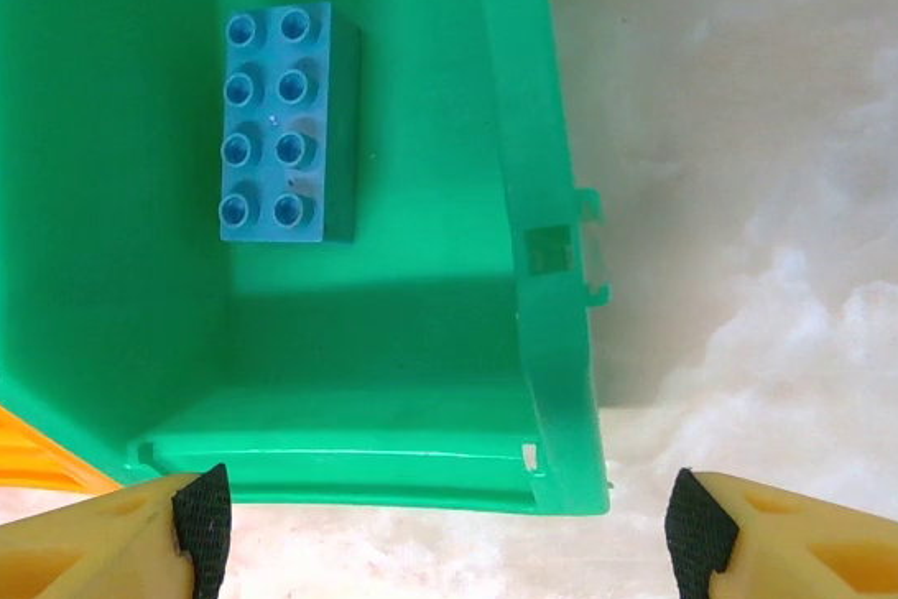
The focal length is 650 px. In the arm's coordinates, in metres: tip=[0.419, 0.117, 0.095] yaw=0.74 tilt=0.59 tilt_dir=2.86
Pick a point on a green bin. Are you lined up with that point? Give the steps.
Green bin: pixel (97, 270)
Going straight down, the gripper lands at: (510, 444)
Gap right in the picture ≈ -0.094 m
Gap up in the picture ≈ 0.035 m
Picture right, in the arm's axes = (cos(yaw), sin(yaw)) = (cos(0.74), sin(0.74)) = (0.738, 0.674)
Picture up, in the arm's axes = (-sin(yaw), cos(yaw)) = (-0.674, 0.738)
Move = gap right × picture right + gap up × picture up = -0.094 × (0.738, 0.674) + 0.035 × (-0.674, 0.738) = (-0.093, -0.038) m
Goal = tip + move = (0.419, 0.117) + (-0.093, -0.038) = (0.326, 0.079) m
Length of the move = √((-0.093)² + (-0.038)²) = 0.100 m
Lined up (within 0.02 m)? 0.100 ≥ 0.02, so no
